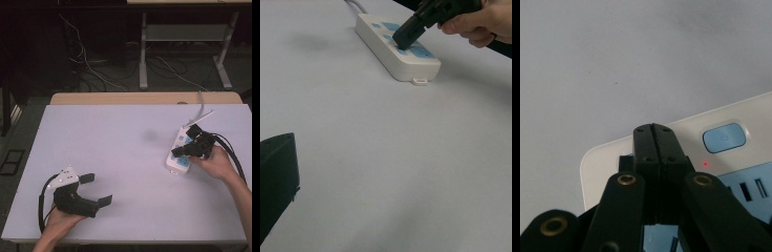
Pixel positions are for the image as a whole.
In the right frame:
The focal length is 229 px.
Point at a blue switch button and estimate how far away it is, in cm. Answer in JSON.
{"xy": [724, 138], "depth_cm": 10.6}
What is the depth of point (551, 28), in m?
0.21
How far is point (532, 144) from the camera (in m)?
0.17
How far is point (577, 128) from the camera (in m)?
0.16
